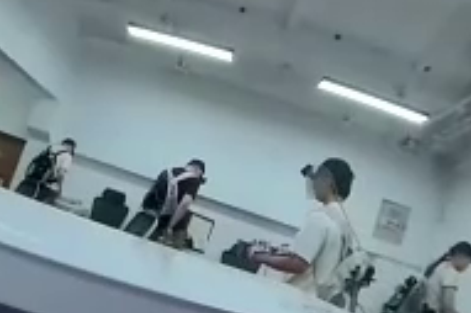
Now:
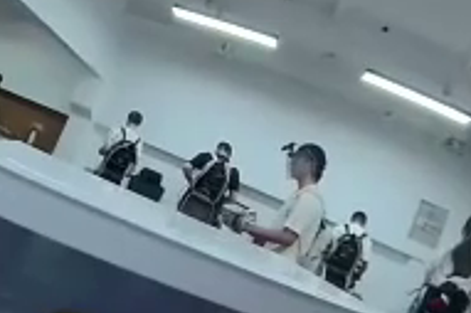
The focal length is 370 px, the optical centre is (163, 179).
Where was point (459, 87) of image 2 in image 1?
[413, 88]
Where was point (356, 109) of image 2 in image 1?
[314, 116]
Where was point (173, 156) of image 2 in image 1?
[136, 175]
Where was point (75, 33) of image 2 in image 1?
[29, 56]
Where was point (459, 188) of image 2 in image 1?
[419, 185]
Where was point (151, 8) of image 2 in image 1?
[105, 28]
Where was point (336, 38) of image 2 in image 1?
[291, 48]
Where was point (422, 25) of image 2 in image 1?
[374, 31]
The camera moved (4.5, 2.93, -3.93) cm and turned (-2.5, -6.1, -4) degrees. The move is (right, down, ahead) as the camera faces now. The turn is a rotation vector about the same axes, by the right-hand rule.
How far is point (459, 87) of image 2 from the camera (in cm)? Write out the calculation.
Same point in image 1: (413, 88)
Lens distortion: too large to triangulate
Depth ~ 348.6 cm
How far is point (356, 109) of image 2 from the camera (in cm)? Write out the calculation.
Same point in image 1: (314, 116)
Lens distortion: too large to triangulate
Depth ~ 448.3 cm
